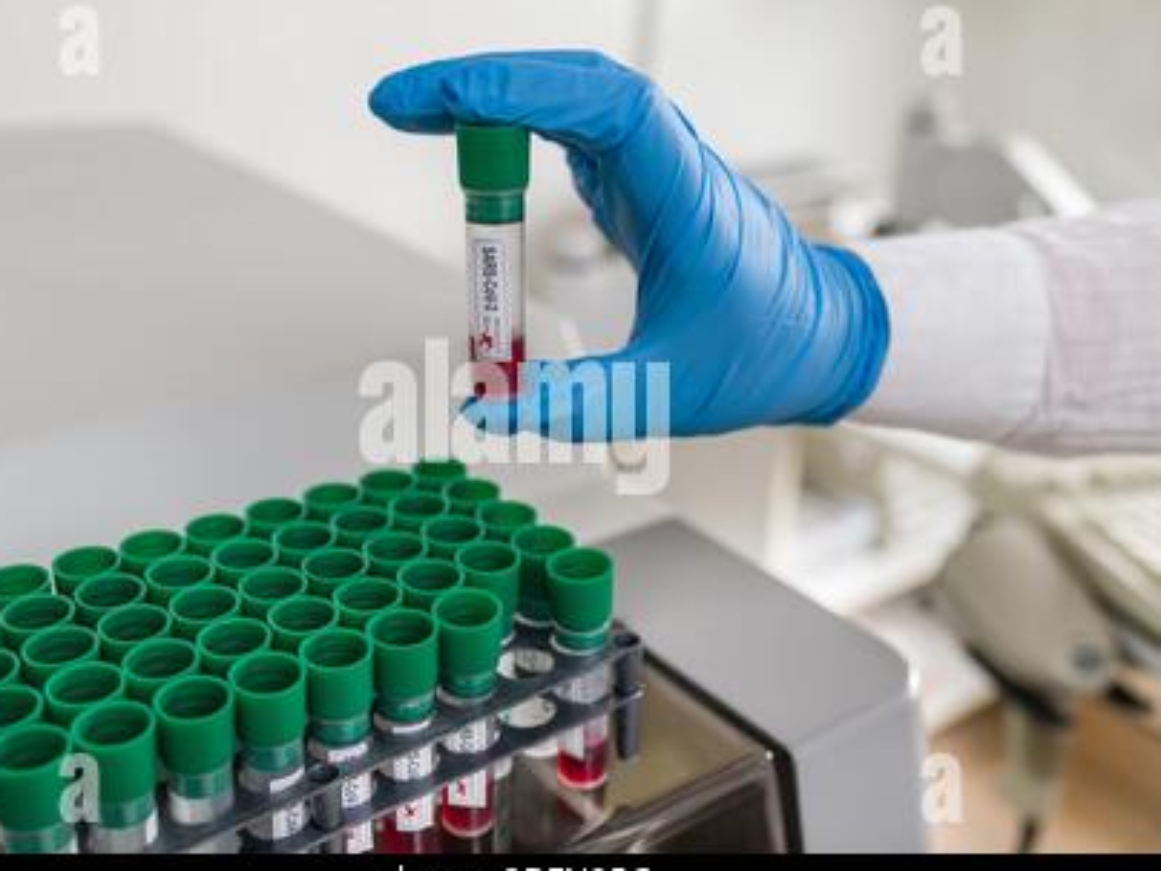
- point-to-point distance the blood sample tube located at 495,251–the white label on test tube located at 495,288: 11mm
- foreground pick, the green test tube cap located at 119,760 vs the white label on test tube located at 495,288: the green test tube cap
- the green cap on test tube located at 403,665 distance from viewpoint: 463mm
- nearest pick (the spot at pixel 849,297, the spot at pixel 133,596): the spot at pixel 133,596
